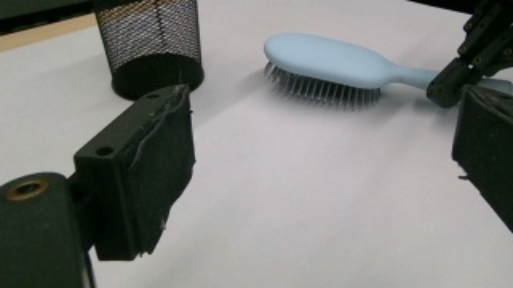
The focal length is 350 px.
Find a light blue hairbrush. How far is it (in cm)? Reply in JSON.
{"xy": [323, 69], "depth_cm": 29.6}
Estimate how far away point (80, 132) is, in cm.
26.4
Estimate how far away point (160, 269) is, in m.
0.180
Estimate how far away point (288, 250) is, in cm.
19.5
